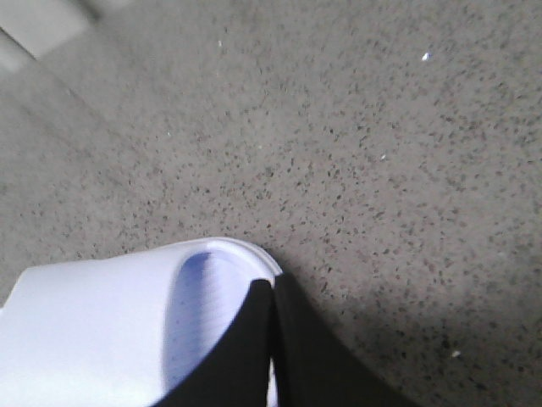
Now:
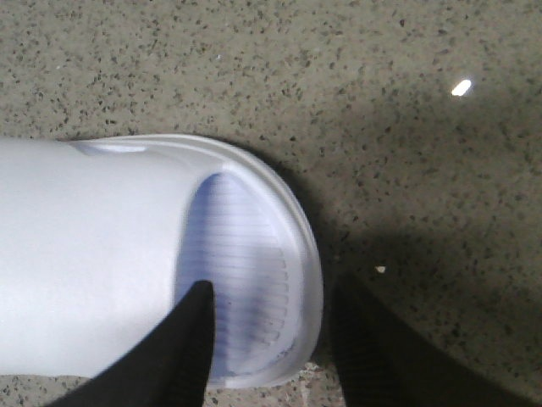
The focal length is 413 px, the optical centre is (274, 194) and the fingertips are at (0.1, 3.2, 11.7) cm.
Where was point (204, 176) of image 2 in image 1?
[191, 253]
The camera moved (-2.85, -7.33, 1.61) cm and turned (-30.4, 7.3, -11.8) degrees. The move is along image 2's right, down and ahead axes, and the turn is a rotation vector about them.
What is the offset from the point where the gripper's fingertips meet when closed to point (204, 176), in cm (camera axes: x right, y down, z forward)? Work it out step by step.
Match in image 1: (191, 253)
Lens distortion: small
Corrected for the turn = (191, 253) rotated by (30.4, -7.3, 11.8) degrees = (137, -4)
Shift in y = -4 - 176 = -180 px
Pixels from centre = -4 - 194 = -198 px
Depth = (focal length * move down - pixels from centre * move ahead) / shift = (413 * (-7.33) - (-198) * 1.61) / (-180) = (-3027.29 - (-318.78)) / (-180) = -2708.51 / (-180) = 15.0 cm
Right of the camera = (x - centre x) * depth / focal length = (204 - 274) * 15.0 / 413 = -2.5 cm
Down from the camera = (y - centre y) * depth / focal length = (176 - 194) * 15.0 / 413 = -0.7 cm
From the fingertips = (right, down, depth) - fingertips = (-2.5, -0.7, 15.0) - (0.1, 3.2, 11.7) = (-2.6, -3.9, 3.3) cm
Between the fingers? no
